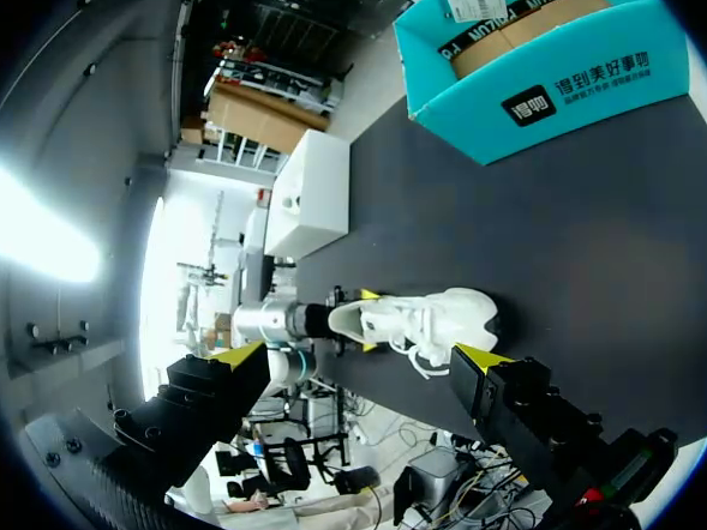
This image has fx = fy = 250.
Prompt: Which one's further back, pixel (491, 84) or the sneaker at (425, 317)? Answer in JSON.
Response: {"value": "sneaker at (425, 317)"}

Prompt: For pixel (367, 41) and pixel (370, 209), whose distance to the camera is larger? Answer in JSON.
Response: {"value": "pixel (367, 41)"}

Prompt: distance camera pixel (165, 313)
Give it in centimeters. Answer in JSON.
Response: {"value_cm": 365.5}

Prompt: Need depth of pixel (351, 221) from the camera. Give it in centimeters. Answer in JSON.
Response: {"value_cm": 66.6}

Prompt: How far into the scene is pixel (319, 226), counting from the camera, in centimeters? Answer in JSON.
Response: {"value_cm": 62.5}

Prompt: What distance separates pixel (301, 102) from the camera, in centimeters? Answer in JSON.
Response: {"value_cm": 299.6}

